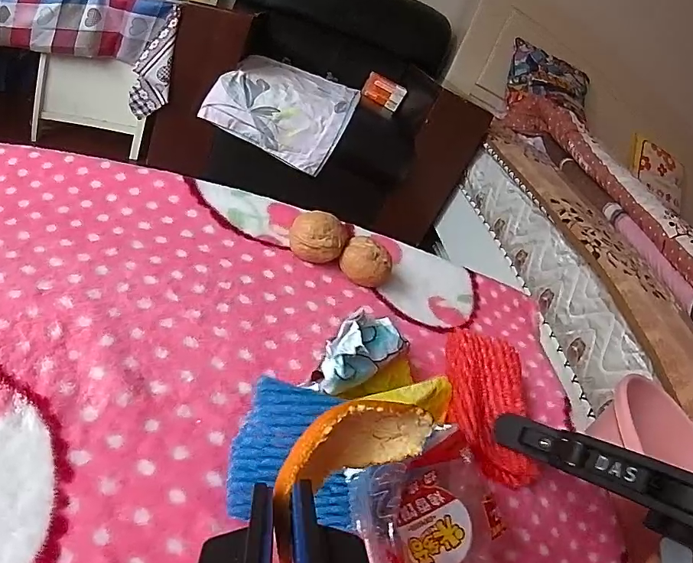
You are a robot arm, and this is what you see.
What's the distance to the orange peel at [365, 435] from the camera position in cm? Tell me briefly.
Answer:
It's about 13.8 centimetres away.
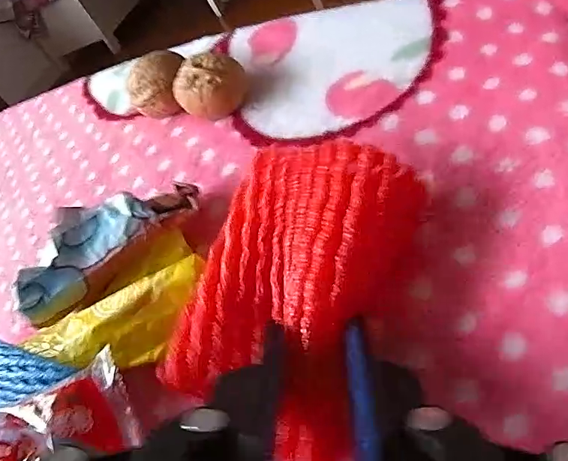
What's the distance to the surface at [77, 458] from the camera position in cm? Tell me briefly.
Answer:
It's about 6.9 centimetres away.
